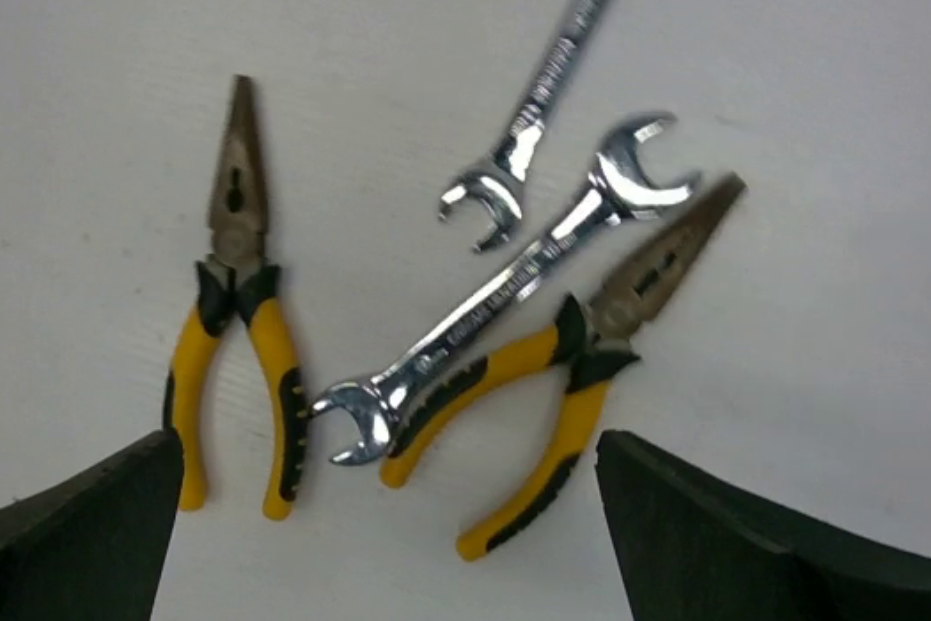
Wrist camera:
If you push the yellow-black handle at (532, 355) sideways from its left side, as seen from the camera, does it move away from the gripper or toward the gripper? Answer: away from the gripper
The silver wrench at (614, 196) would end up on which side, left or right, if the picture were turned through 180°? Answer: left
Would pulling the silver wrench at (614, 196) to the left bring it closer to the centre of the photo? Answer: yes
